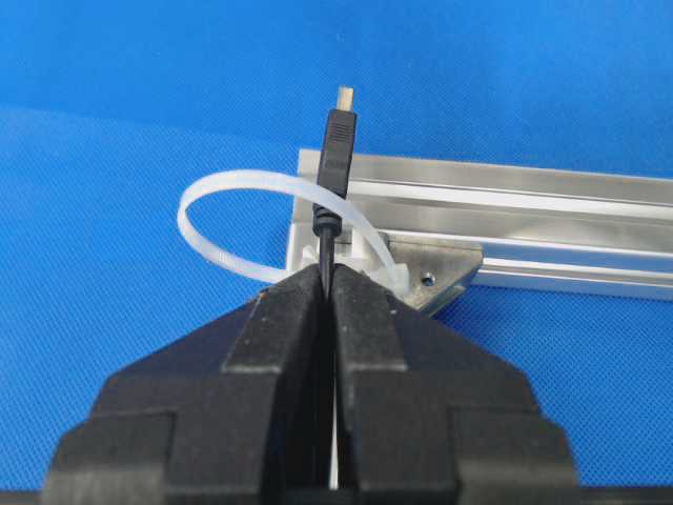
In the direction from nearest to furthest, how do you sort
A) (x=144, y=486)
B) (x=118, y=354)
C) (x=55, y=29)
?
1. (x=144, y=486)
2. (x=118, y=354)
3. (x=55, y=29)

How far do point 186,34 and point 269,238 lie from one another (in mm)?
108

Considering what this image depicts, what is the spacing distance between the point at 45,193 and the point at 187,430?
196 millimetres

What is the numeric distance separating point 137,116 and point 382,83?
0.097 metres

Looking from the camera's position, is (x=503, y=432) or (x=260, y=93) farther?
(x=260, y=93)

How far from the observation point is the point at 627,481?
0.198 m

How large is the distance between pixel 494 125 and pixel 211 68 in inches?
4.54

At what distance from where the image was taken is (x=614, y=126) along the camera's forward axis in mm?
269

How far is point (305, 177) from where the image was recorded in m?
0.214

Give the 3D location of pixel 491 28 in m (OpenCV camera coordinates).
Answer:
(0.069, -0.101, 0.296)

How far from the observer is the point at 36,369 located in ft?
0.684

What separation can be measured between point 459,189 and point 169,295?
3.88 inches

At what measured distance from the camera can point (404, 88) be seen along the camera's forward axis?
0.275m

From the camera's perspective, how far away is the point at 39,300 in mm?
220

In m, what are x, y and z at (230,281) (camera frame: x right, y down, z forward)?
(-0.034, 0.006, 0.227)

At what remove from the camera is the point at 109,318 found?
21.8 cm

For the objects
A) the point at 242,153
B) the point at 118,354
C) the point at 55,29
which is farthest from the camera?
the point at 55,29

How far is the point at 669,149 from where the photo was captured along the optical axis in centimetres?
26.4

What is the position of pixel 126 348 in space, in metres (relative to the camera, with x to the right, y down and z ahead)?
(-0.064, 0.027, 0.213)

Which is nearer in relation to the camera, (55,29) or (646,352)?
(646,352)

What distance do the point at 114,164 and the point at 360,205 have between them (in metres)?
0.099

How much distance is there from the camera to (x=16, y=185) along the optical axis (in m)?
0.242

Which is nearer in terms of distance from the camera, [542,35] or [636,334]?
[636,334]
